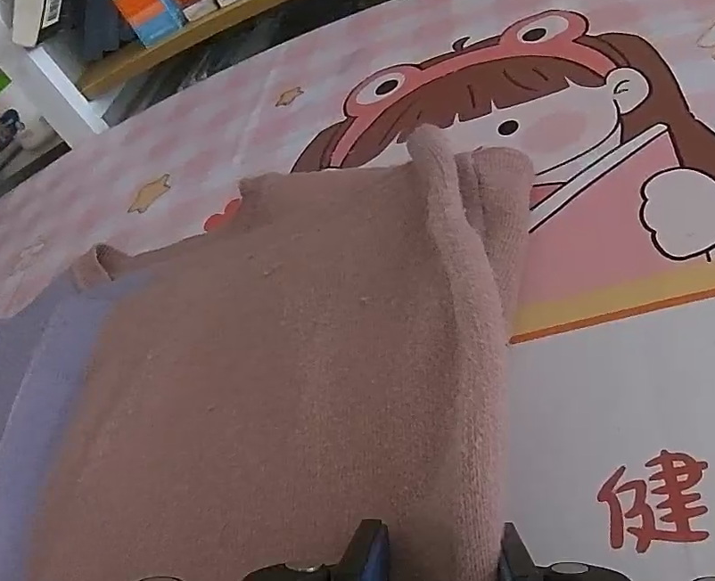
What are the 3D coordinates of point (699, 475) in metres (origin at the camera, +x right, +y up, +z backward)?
(0.088, -0.046, -0.152)

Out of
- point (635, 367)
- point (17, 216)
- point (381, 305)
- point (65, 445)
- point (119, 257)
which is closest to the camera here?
point (635, 367)

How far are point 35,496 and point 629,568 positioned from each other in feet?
0.728

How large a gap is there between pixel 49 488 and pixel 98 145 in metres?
0.407

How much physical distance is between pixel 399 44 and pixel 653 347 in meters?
0.281

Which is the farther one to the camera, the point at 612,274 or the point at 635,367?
the point at 612,274

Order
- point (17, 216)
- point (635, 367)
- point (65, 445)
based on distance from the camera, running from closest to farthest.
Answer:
1. point (635, 367)
2. point (65, 445)
3. point (17, 216)

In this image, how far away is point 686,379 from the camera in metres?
0.171

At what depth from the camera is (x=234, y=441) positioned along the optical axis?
0.660 feet

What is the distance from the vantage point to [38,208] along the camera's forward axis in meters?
0.546

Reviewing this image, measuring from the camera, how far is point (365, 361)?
0.193 m

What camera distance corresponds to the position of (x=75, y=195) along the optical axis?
0.512 metres

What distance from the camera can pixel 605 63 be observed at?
11.42 inches

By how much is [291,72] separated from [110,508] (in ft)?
1.071

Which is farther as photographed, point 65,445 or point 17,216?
point 17,216

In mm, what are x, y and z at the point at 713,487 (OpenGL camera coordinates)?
(91, -49, -148)

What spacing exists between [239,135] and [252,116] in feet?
0.065

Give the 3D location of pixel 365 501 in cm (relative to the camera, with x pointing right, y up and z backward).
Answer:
(0.1, -5.3, -16.3)

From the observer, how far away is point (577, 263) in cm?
21.8

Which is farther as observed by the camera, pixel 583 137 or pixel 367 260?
pixel 583 137

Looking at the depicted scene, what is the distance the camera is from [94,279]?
32.6 cm

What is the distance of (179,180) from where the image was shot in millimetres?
417

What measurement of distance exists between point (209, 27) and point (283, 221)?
33.8cm
